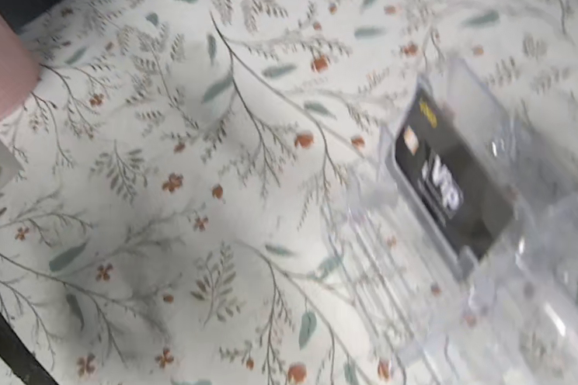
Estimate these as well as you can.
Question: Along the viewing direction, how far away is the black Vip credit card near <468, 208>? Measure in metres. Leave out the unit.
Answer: 0.256

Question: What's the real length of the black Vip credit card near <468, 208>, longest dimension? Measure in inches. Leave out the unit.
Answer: 3.1

